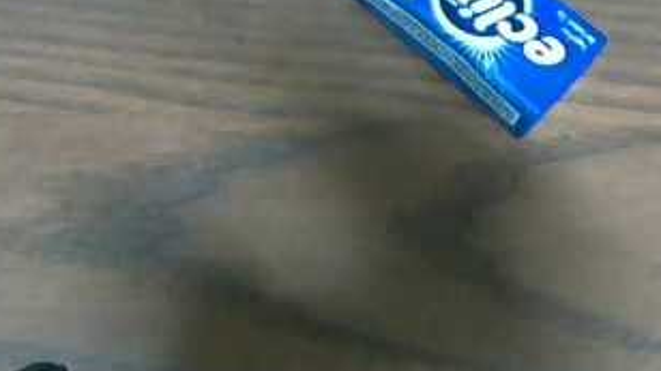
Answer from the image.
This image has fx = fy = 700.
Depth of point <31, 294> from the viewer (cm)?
roughly 20.3 cm
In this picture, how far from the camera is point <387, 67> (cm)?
roughly 22.4 cm
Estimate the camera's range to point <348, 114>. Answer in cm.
roughly 21.9 cm
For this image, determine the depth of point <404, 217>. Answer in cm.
roughly 20.8 cm
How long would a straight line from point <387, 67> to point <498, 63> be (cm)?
roughly 3.9 cm
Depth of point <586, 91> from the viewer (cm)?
roughly 22.1 cm
